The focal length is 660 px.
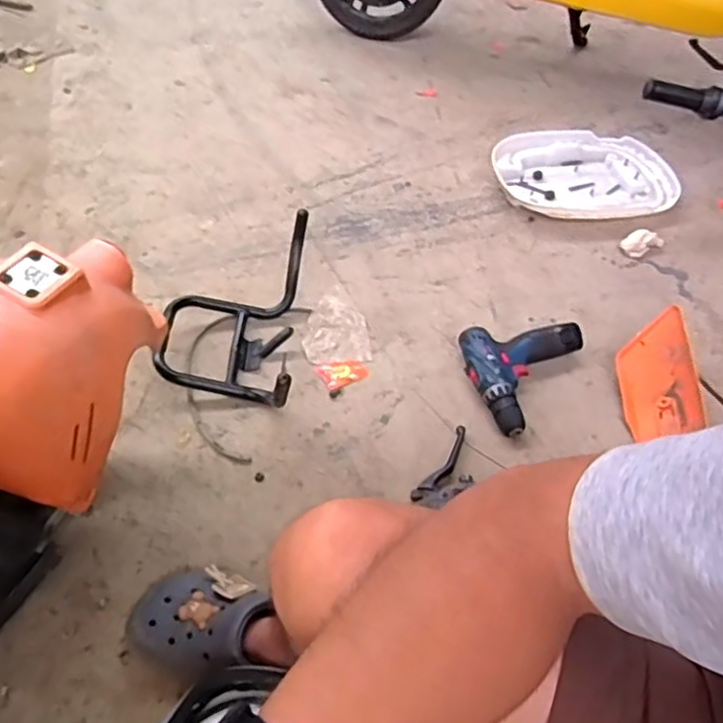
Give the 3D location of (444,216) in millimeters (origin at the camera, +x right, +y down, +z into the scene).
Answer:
(154, -266, 1219)

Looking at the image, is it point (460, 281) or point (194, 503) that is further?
point (460, 281)

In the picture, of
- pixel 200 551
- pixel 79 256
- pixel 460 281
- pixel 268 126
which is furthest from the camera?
pixel 268 126

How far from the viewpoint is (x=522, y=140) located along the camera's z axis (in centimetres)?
130.4

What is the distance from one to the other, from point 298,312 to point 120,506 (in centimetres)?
39.6

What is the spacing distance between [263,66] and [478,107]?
50.9cm

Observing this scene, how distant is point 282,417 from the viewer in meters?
0.914

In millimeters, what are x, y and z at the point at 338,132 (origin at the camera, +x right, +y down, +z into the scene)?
(-49, -479, 1388)

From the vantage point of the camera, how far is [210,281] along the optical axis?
108.9 cm

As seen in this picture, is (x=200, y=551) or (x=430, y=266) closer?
(x=200, y=551)

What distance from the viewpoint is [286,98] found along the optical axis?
1.469 meters

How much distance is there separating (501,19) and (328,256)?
1.061m

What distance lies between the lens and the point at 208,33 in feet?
5.428

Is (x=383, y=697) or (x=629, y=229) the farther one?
(x=629, y=229)

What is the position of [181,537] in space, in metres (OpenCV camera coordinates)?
(-0.219, 0.214, 0.804)

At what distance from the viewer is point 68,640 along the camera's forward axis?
72.5 cm

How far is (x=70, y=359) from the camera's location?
1.821 feet

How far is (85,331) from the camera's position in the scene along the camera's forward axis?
572 mm

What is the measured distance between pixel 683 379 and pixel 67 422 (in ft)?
2.623

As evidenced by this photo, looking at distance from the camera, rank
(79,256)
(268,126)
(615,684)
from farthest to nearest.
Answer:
1. (268,126)
2. (79,256)
3. (615,684)

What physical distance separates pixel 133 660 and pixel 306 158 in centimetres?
96.7

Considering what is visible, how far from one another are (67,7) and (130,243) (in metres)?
0.973

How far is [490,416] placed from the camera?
92.3 centimetres
